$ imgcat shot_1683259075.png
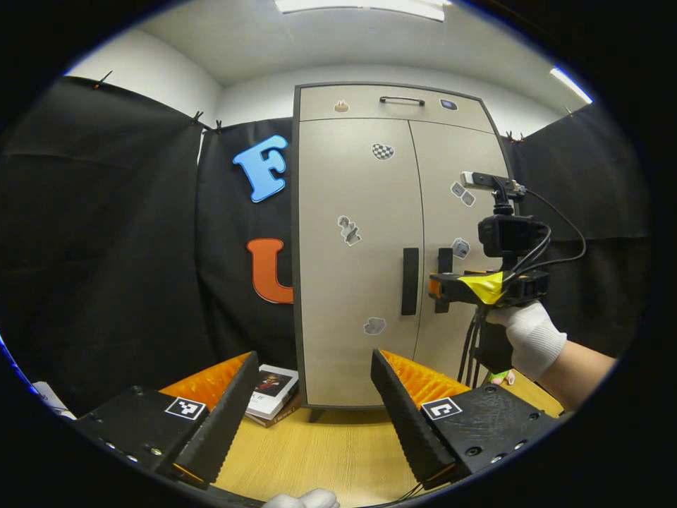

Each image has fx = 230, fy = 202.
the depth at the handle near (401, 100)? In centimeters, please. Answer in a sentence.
The handle near (401, 100) is at a depth of 38.6 cm.
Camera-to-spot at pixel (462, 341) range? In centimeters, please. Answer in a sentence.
In this image, the depth of the spot at pixel (462, 341) is roughly 41.1 cm.
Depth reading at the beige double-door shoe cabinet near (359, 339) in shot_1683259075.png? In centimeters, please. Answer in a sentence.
From the look of it, the beige double-door shoe cabinet near (359, 339) in shot_1683259075.png is 42.0 cm from the camera.
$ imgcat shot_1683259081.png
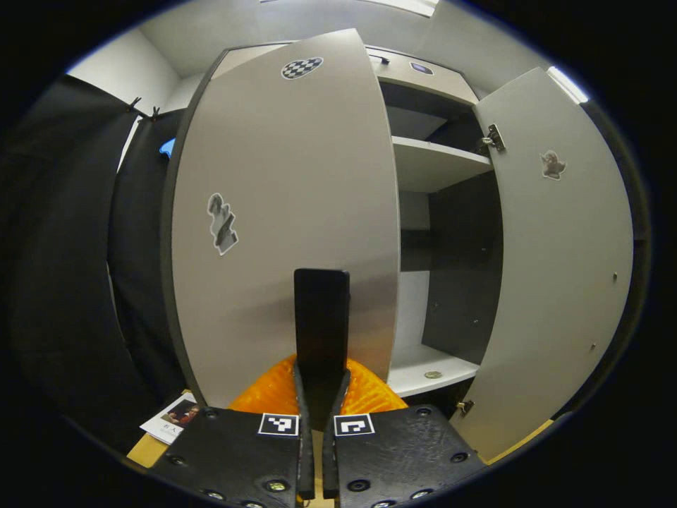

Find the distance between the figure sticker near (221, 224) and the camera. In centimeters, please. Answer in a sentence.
The figure sticker near (221, 224) sits 18.5 cm from the camera.
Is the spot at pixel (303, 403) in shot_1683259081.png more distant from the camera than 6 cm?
yes
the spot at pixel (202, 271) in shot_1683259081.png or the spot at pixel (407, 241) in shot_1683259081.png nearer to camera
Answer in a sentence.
Of the spot at pixel (202, 271) in shot_1683259081.png and the spot at pixel (407, 241) in shot_1683259081.png, the lower depth value goes to the spot at pixel (202, 271) in shot_1683259081.png.
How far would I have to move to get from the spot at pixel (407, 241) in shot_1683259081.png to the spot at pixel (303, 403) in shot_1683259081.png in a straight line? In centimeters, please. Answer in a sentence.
The estimated distance from the spot at pixel (303, 403) in shot_1683259081.png to the spot at pixel (407, 241) in shot_1683259081.png is 53.9 cm.
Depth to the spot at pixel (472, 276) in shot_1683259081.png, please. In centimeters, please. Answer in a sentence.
Measured from the camera, the spot at pixel (472, 276) in shot_1683259081.png is 39.9 cm away.
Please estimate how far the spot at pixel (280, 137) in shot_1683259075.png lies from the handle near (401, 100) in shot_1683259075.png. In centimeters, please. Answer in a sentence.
The distance from the spot at pixel (280, 137) in shot_1683259075.png to the handle near (401, 100) in shot_1683259075.png is 48.3 cm.
